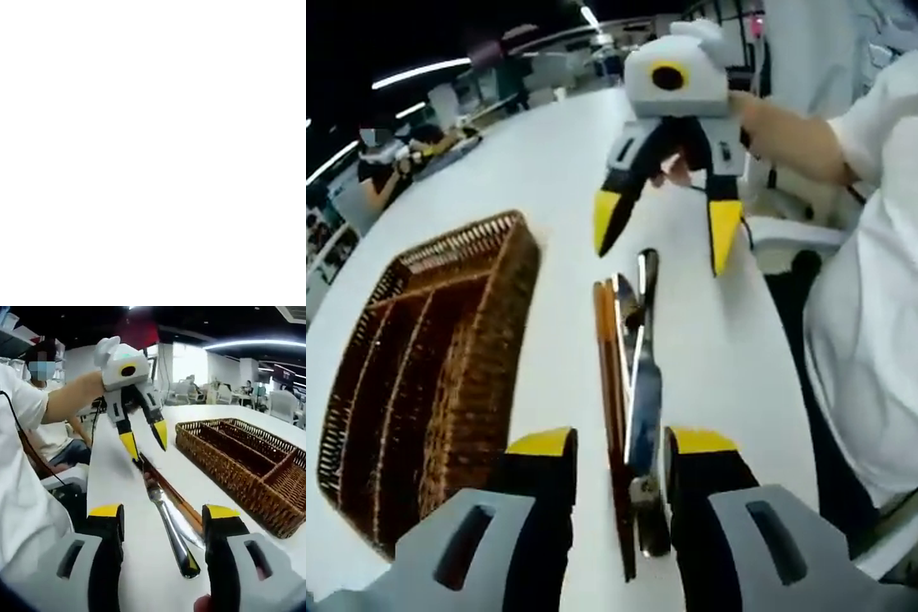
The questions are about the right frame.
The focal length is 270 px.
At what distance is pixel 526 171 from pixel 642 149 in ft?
1.281

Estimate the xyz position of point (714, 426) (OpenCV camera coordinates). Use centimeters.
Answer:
(6.5, 7.5, 14.9)

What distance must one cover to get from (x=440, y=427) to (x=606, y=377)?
0.491 ft

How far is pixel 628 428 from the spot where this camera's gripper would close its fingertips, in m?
0.046

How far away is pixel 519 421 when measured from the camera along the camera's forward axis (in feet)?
0.583

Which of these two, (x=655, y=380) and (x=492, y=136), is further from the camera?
(x=492, y=136)

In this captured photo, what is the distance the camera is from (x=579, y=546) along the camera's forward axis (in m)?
0.116

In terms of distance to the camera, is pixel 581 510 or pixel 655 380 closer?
pixel 581 510

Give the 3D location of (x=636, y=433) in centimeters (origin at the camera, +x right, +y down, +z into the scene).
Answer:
(1.6, 7.9, 15.6)

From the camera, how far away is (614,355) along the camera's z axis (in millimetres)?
193

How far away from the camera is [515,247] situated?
9.47 inches

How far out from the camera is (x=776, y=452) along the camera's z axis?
12.8 centimetres

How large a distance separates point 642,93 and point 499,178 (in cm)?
45.2

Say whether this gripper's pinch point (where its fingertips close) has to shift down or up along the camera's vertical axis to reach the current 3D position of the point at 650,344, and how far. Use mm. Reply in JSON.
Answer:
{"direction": "up", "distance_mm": 26}

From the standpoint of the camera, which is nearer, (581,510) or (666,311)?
(581,510)

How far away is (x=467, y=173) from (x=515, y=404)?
72.2 centimetres

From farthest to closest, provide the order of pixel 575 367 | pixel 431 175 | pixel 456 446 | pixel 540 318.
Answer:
pixel 431 175 → pixel 540 318 → pixel 575 367 → pixel 456 446

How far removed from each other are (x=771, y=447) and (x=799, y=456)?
23 millimetres

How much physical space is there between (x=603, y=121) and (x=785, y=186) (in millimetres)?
1236

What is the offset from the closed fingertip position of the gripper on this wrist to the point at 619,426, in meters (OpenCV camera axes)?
(0.009, 0.022, 0.038)

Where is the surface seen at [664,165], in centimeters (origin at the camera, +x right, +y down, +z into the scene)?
(4.9, -12.9, 22.3)

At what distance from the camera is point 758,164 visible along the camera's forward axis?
1213 mm

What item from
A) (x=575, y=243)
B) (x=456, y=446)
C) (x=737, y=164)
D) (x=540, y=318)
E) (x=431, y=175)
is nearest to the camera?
(x=456, y=446)

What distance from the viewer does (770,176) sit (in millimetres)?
1140

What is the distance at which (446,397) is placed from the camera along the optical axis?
195mm

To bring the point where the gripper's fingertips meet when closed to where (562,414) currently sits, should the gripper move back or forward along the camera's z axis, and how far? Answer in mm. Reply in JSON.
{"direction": "forward", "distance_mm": 53}

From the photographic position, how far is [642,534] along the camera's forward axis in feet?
0.375
